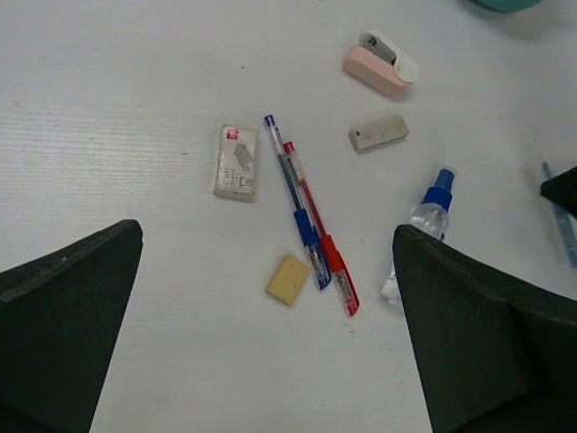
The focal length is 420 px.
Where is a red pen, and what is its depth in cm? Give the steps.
Location: (338, 266)
Edges: (289, 142), (355, 312)
Span in pixels = sqrt((355 - 289)^2 + (312 - 142)^2) = 182 px
Real span ≈ 14.7 cm
Depth = focal length * real span / span in pixels = 420 * 14.7 / 182 = 33.9 cm
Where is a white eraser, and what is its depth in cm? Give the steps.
Location: (235, 179)
Edges: (232, 198), (242, 127)
Span in pixels = sqrt((242 - 232)^2 + (198 - 127)^2) = 72 px
Real span ≈ 5.7 cm
Depth = focal length * real span / span in pixels = 420 * 5.7 / 72 = 33.2 cm
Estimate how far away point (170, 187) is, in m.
0.321
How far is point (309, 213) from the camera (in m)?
0.344
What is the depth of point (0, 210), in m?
0.287
